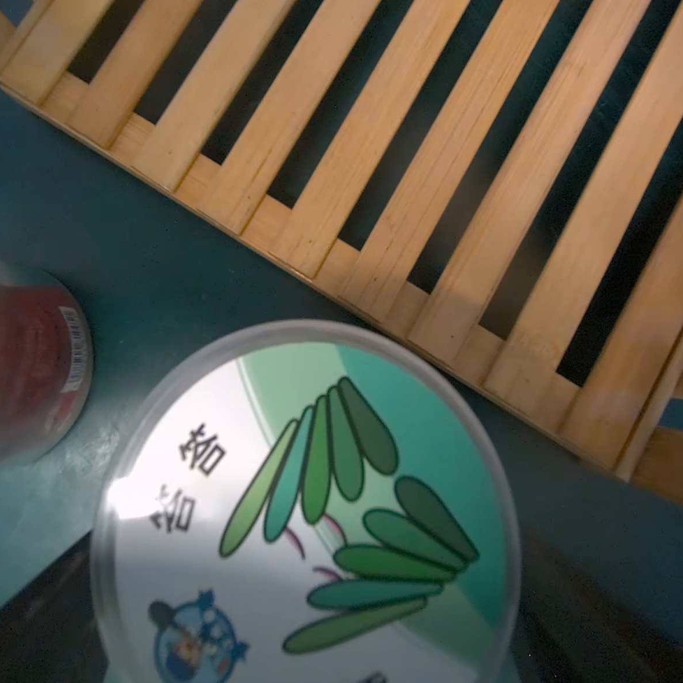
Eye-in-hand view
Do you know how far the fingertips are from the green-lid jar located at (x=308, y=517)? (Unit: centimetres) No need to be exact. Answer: 3cm
